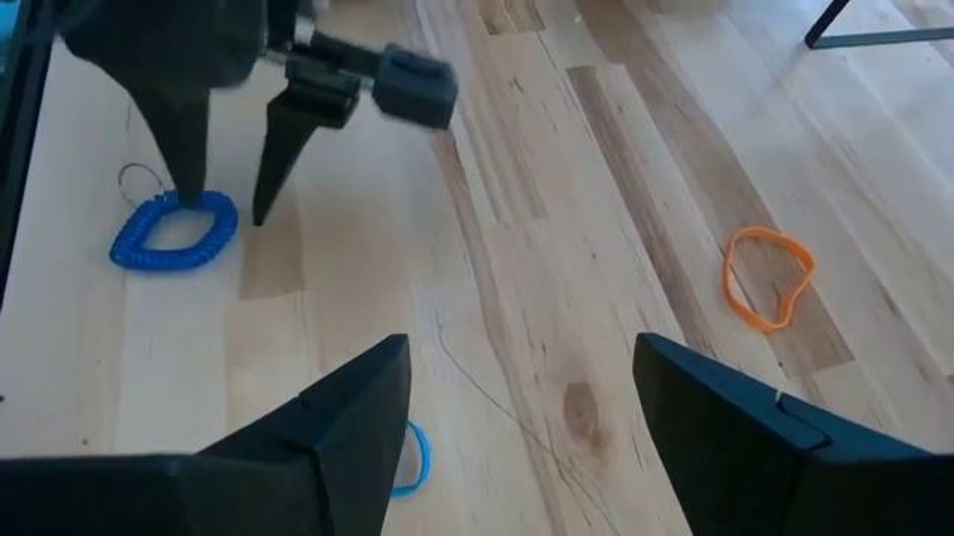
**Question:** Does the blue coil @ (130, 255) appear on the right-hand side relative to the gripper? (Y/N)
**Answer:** N

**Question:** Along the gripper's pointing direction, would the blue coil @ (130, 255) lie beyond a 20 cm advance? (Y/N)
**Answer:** N

